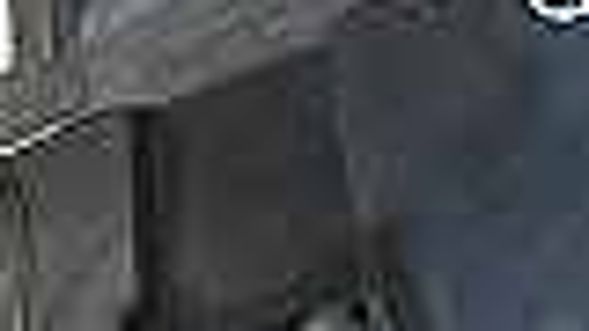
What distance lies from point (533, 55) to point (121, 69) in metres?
0.582

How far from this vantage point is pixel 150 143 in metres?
0.585

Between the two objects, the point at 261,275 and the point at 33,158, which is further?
the point at 33,158

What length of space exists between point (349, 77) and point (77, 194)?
261mm

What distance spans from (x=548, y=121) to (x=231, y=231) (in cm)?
25.5

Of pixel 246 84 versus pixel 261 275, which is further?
pixel 246 84

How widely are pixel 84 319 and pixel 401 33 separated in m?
0.339

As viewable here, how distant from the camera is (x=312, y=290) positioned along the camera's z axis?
0.473m

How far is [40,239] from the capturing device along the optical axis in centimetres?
56.4

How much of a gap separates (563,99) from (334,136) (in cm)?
17.7

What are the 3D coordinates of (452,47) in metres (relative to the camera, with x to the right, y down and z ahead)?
(0.115, -0.085, 0.475)

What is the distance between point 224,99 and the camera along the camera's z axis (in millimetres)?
600

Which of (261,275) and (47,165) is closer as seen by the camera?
(261,275)

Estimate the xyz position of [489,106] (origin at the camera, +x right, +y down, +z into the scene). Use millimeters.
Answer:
(135, -40, 448)

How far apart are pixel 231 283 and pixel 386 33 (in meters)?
0.229

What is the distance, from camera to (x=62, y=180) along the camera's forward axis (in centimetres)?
58.1

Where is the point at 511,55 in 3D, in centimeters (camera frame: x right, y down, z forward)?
(15.2, -7.7, 45.4)

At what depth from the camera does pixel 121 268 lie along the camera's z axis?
51.8 centimetres

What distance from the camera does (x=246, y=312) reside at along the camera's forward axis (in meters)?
0.487

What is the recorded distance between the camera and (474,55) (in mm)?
466

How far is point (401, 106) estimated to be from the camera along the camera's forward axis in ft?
1.559
